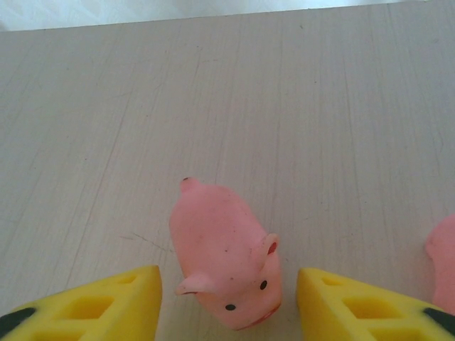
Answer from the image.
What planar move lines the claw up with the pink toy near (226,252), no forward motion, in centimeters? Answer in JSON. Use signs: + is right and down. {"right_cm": -0.1, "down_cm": -1.8}
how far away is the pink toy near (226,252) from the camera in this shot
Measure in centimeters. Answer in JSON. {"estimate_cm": 7.9}
